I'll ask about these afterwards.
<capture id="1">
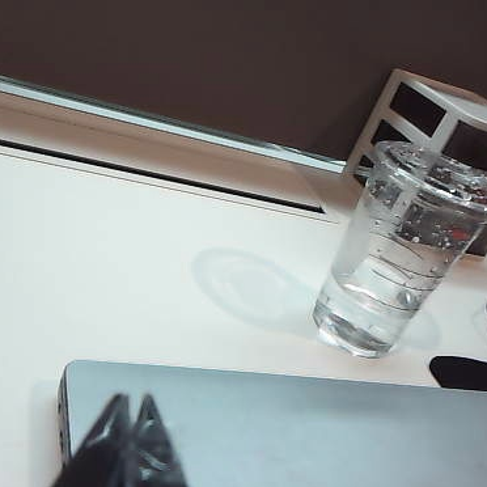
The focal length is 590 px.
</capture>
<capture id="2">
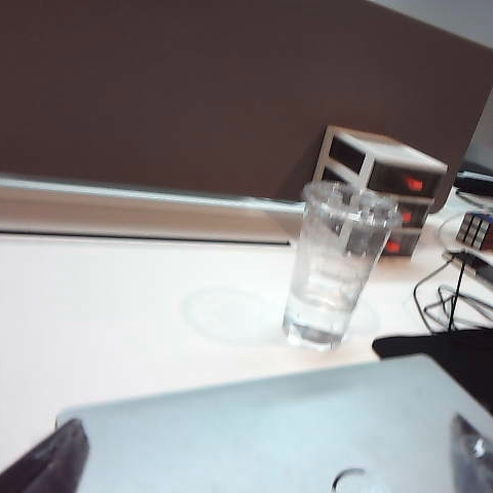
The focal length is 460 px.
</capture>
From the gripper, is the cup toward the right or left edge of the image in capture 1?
right
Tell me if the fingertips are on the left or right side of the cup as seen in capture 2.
left
